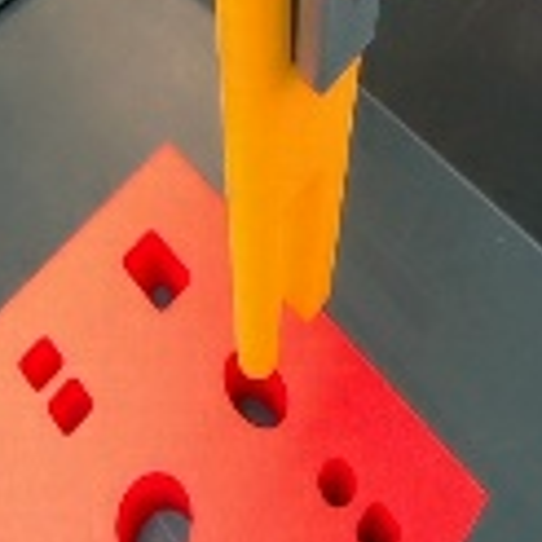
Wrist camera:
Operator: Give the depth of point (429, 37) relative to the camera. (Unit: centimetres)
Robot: 44 centimetres
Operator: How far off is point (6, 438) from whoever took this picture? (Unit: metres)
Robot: 0.35 metres
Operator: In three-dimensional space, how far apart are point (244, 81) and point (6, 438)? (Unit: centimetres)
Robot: 25 centimetres
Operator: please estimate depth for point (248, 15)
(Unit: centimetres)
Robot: 13 centimetres
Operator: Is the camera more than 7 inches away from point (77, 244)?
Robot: yes
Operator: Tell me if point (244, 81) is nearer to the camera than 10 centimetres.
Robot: no
